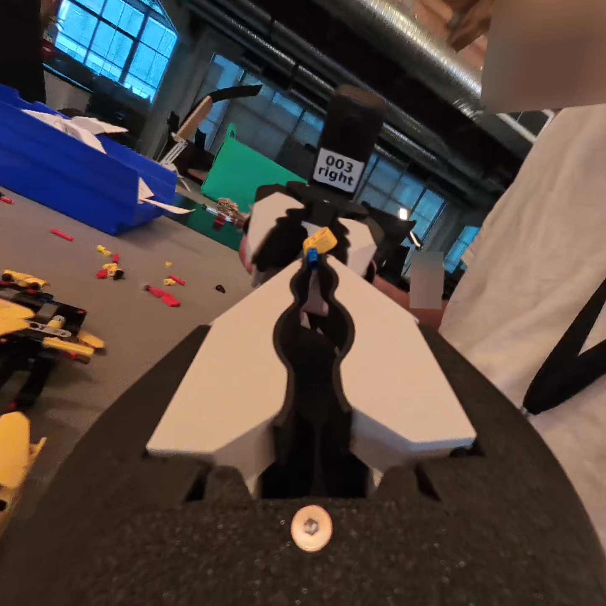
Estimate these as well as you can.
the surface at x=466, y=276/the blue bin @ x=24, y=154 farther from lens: the blue bin @ x=24, y=154
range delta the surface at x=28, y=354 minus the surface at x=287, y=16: -4218 millimetres
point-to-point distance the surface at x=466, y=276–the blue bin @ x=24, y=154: 559 millimetres
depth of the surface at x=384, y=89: 4627 millimetres
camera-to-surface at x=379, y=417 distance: 70 millimetres
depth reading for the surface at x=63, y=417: 205 millimetres
